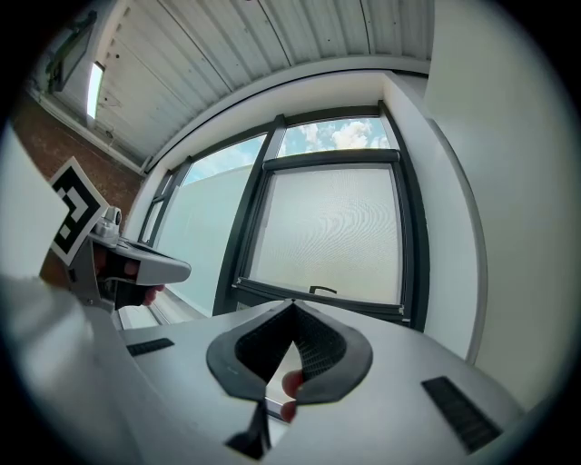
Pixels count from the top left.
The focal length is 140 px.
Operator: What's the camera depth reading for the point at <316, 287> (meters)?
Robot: about 0.591 m
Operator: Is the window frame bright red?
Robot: No, it's dark grey or black.
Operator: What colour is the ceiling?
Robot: The ceiling is white or pale grey.
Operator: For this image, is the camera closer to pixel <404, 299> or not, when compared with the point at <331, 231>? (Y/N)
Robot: Y
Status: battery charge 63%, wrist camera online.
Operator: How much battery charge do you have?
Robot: 63%
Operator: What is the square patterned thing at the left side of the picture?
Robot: It is a black and white marker tag.
